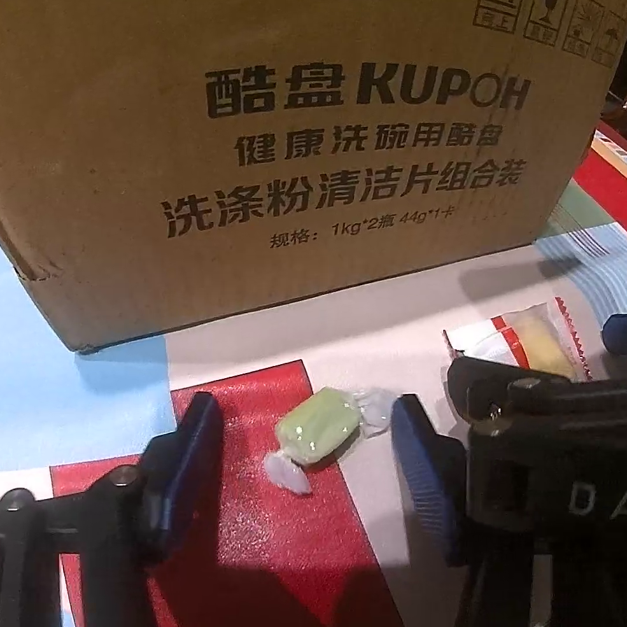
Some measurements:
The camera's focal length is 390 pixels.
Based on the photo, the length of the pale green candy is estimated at 2.6 cm.
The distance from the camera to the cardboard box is 7.6 cm.
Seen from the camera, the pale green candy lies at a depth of 11.2 cm.
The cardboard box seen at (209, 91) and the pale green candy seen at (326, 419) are 9.3 cm apart.
